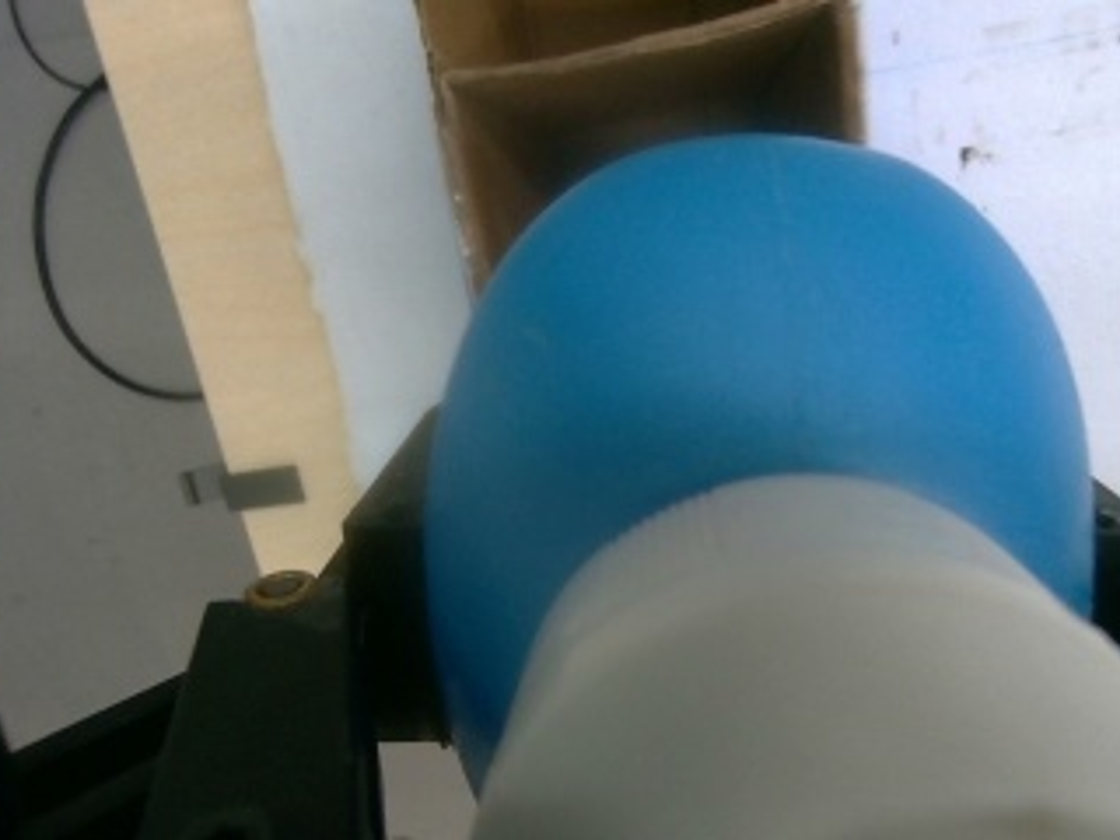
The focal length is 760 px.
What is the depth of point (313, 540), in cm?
41.8
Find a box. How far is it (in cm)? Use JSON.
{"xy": [575, 78], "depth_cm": 19.5}
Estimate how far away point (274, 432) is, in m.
0.402
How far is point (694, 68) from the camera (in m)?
0.205
